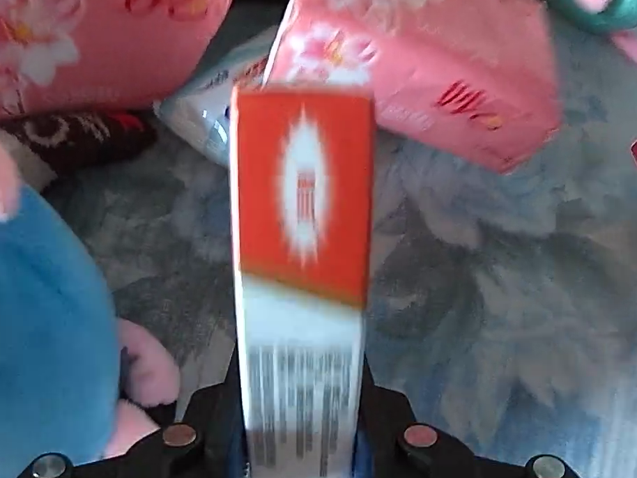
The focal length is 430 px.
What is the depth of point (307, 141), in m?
0.07
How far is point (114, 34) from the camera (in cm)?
13.8
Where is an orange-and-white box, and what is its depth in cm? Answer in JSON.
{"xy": [300, 262], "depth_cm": 7.0}
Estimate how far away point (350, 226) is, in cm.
6.9
